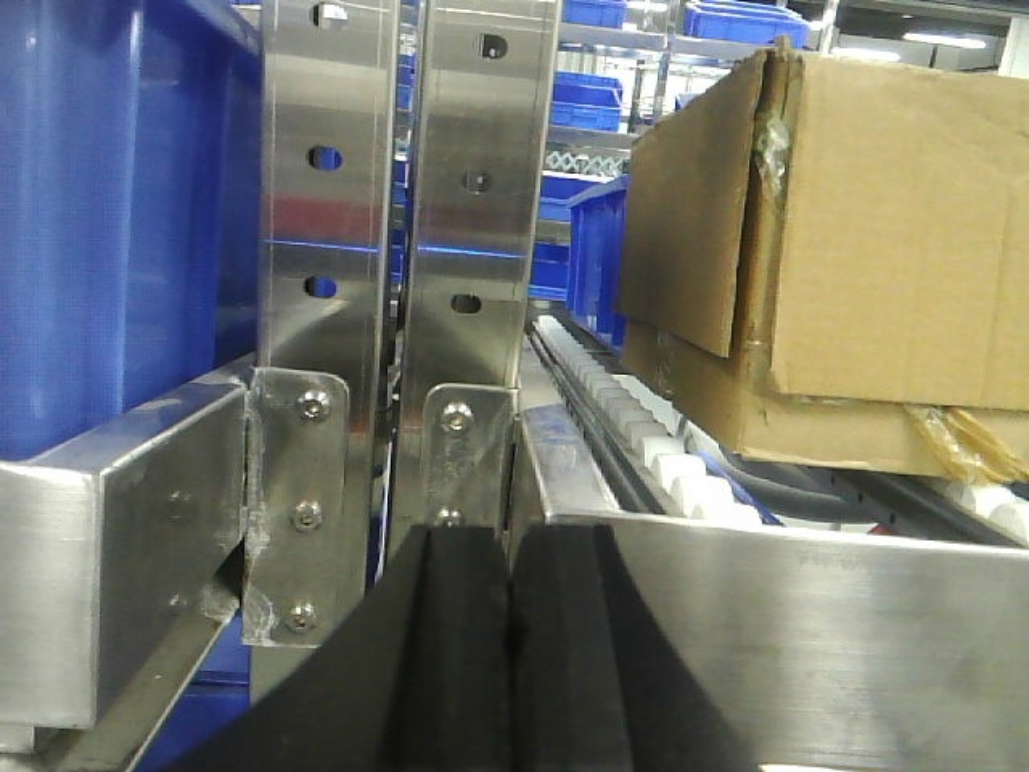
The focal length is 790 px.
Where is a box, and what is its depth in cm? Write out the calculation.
Location: (824, 280)
Opposite edges: (815, 464), (852, 62)
Size in pixels = sqrt((852 - 815)**2 + (464 - 62)**2) = 404 px
True size ~ 19.4 cm
Depth = focal length * true size / size in pixels = 790 * 19.4 / 404 = 37.9 cm
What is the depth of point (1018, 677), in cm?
20.0
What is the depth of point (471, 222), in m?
0.324
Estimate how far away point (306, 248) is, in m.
0.298
